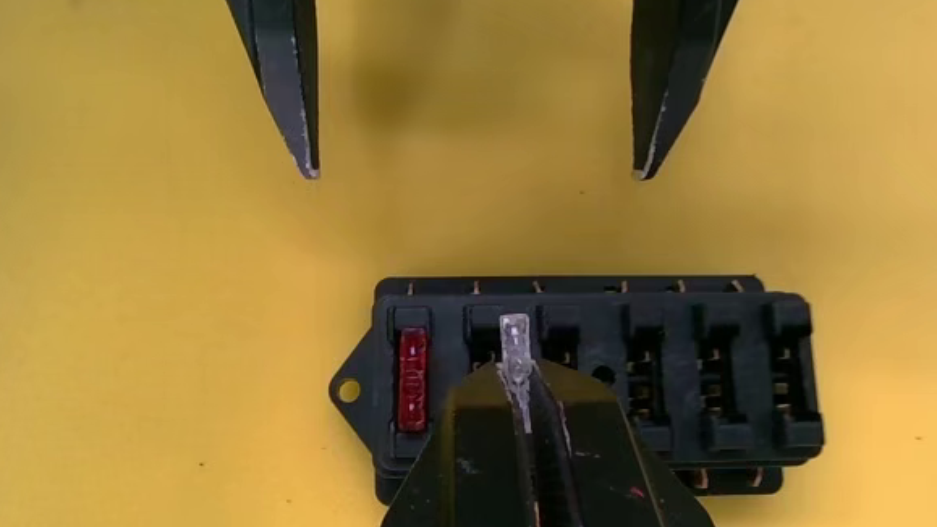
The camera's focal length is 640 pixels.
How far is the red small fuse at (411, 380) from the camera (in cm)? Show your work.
Actual size ≈ 2.1 cm
Edge pixels: (411, 432), (413, 329)
Apparent size = √((413 − 411)² + (432 − 329)²) = 103 px
Depth = focal length × actual size ÷ apparent size = 640 × 2.1 ÷ 103 = 13.0 cm
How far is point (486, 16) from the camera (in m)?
0.176
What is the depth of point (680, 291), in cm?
13.6
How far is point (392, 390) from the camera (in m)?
0.130
